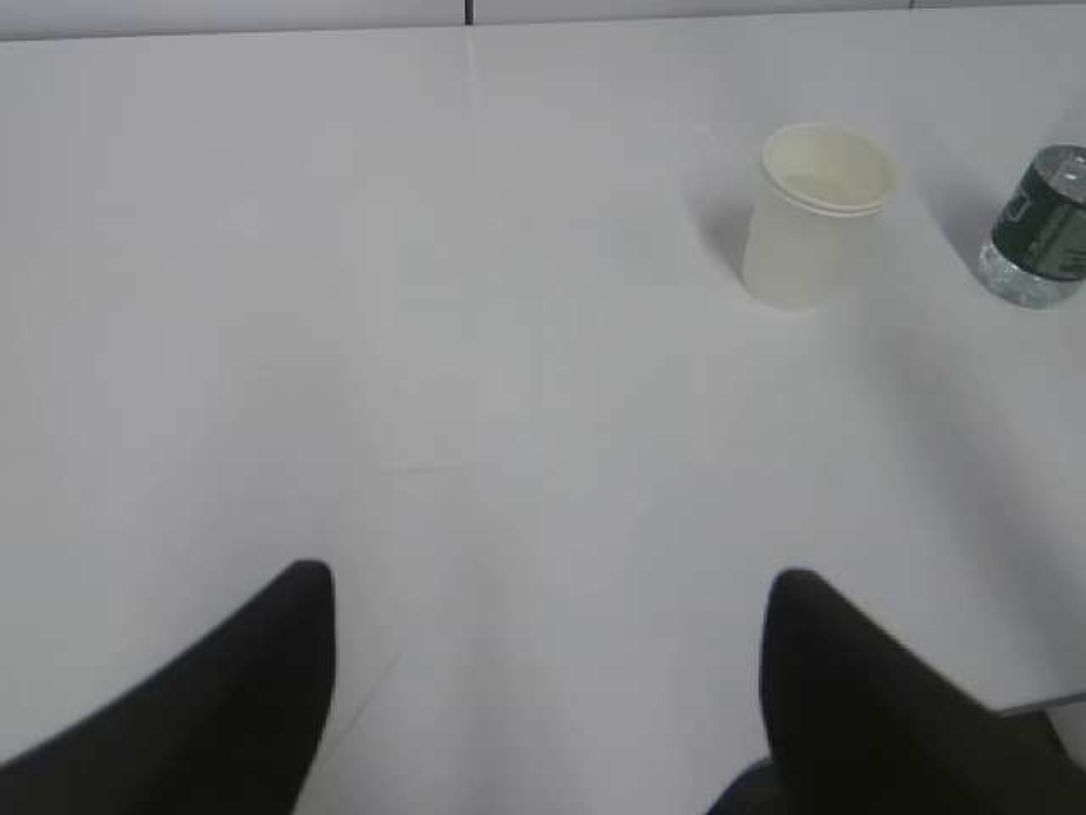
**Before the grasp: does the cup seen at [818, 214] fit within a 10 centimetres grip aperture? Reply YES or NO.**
YES

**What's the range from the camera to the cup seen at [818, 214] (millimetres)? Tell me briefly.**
The cup seen at [818, 214] is at a depth of 426 millimetres.

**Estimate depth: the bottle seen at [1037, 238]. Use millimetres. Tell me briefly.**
The bottle seen at [1037, 238] sits 471 millimetres from the camera.

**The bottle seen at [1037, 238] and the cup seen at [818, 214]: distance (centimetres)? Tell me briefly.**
The bottle seen at [1037, 238] and the cup seen at [818, 214] are 14.4 centimetres apart.

